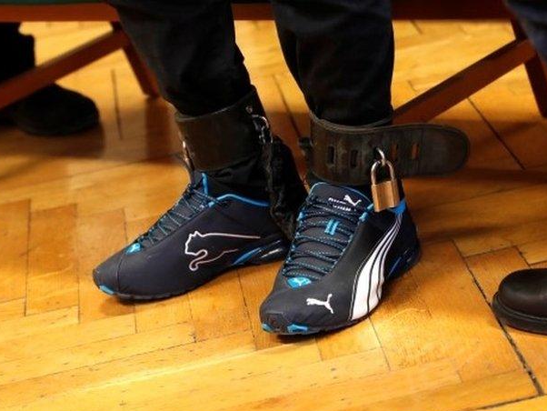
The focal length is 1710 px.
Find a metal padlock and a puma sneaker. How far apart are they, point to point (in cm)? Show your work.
Metal padlock: pixel (385, 186), depth ~ 192.2 cm
Puma sneaker: pixel (193, 245), depth ~ 202.4 cm
Difference in the image plane ~ 23.8 cm
Depth difference = 202.4 - 192.2 = 10.2 cm
Distance = sqrt(difference in the image plane**2 + depth difference**2) = sqrt(23.8**2 + 10.2**2) = 25.9 cm
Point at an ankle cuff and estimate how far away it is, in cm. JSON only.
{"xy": [223, 135], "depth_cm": 199.7}
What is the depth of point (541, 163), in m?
2.271
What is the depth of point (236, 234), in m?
2.049
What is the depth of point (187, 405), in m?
1.813
